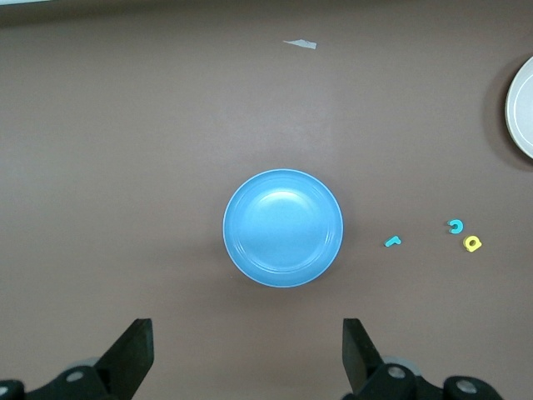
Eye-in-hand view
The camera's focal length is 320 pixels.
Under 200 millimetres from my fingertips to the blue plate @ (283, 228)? no
